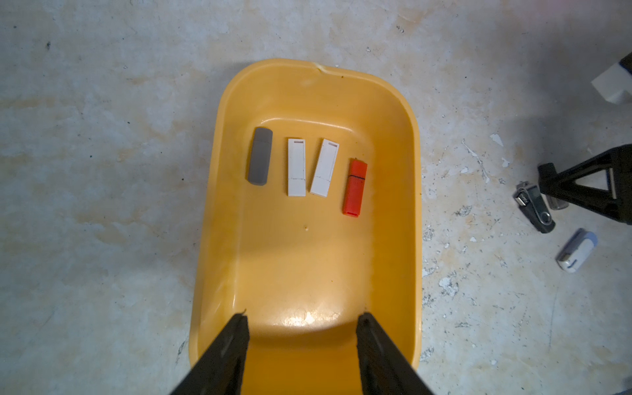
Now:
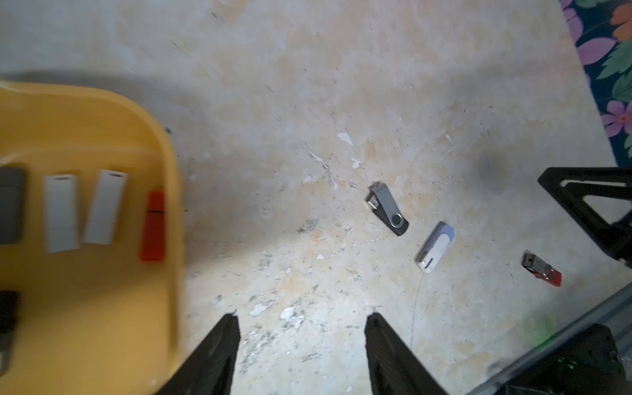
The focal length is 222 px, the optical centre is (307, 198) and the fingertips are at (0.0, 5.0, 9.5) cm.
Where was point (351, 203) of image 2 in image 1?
[500, 197]
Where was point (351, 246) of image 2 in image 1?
[499, 235]
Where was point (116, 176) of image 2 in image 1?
[332, 145]
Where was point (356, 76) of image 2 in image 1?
[508, 86]
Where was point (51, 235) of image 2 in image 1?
[290, 183]
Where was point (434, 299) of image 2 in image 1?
[572, 299]
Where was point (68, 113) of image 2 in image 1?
[333, 92]
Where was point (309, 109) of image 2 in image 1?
[467, 111]
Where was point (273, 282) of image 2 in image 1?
[434, 253]
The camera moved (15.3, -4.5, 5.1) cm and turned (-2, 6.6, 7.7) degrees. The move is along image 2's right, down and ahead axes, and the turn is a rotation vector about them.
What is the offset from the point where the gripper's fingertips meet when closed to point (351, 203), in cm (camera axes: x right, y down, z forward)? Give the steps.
Match in image 1: (500, 197)
Lens distortion: small
Corrected for the turn = (500, 197) rotated by (2, -6.6, -7.7) degrees = (457, 168)
Shift in x = 457 − 351 = 106 px
Pixels from centre = 457 − 307 = 150 px
Depth = (focal length × move right − pixels from centre × move ahead) ÷ shift = (222 × 15.3 − 150 × 5.1) ÷ 106 = (3396.6 − 765) ÷ 106 = 2631.6 ÷ 106 = 24.8 cm
Right of the camera = (x − centre x) × depth ÷ focal length = (351 − 307) × 24.8 ÷ 222 = 4.9 cm
Down from the camera = (y − centre y) × depth ÷ focal length = (203 − 198) × 24.8 ÷ 222 = 0.6 cm
From the fingertips = (right, down, depth) − fingertips = (4.9, 0.6, 24.8) − (0.0, 5.0, 9.5) = (4.9, -4.4, 15.3) cm
Between the fingers? no
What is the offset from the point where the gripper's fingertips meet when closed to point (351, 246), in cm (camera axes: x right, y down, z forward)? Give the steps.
Match in image 1: (499, 235)
Lens distortion: small
Corrected for the turn = (499, 235) rotated by (2, -6.6, -7.7) degrees = (460, 202)
Shift in x = 460 − 351 = 109 px
Pixels from centre = 460 − 307 = 153 px
Depth = (focal length × move right − pixels from centre × move ahead) ÷ shift = (222 × 15.3 − 153 × 5.1) ÷ 109 = (3396.6 − 780.3) ÷ 109 = 2616.3 ÷ 109 = 24.0 cm
Right of the camera ≈ 4.8 cm
Down from the camera ≈ 4.9 cm
From the fingertips = (right, down, depth) − fingertips = (4.8, 4.9, 24.0) − (0.0, 5.0, 9.5) = (4.8, -0.1, 14.5) cm
Between the fingers? no
